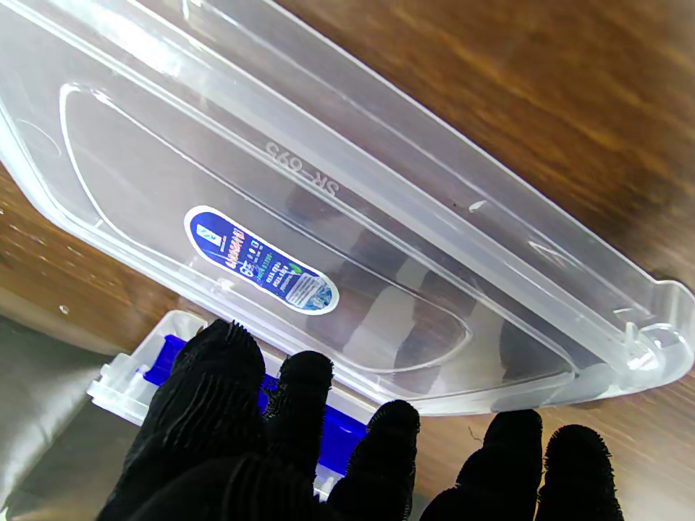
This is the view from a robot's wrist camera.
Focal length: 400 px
Relative to the camera, is pixel 285,25 farther off than pixel 132,391? True or false? Answer: false
Which has the lower depth value, pixel 378,125 or pixel 14,220? Answer: pixel 378,125
Depth ordering question: pixel 86,423 in front of pixel 578,142 relative to the camera? True or false? Answer: false
